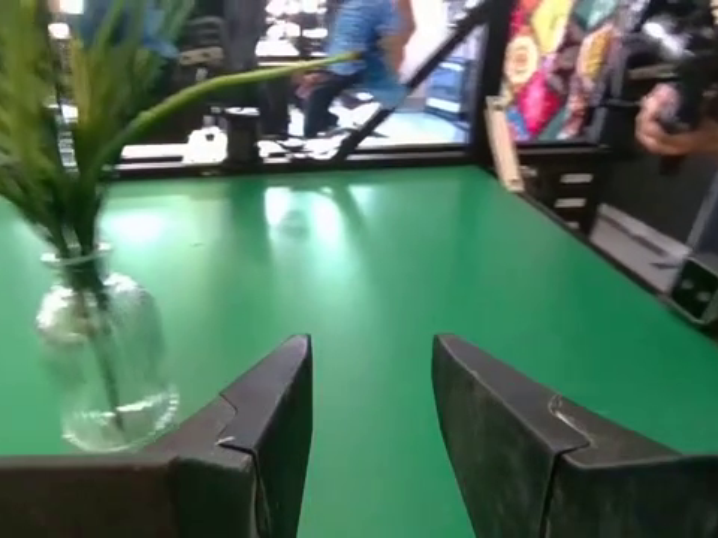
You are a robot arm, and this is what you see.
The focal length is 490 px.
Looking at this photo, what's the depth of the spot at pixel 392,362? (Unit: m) That's 0.358 metres.
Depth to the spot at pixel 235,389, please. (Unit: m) 0.076 metres, roughly.
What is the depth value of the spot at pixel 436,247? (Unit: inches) Approximately 20.8 inches.
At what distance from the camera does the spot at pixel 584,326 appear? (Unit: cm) I'd estimate 40.3 centimetres.
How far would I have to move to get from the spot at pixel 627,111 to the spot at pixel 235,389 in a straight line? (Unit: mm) About 886 millimetres apart.
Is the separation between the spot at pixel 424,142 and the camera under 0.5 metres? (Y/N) N
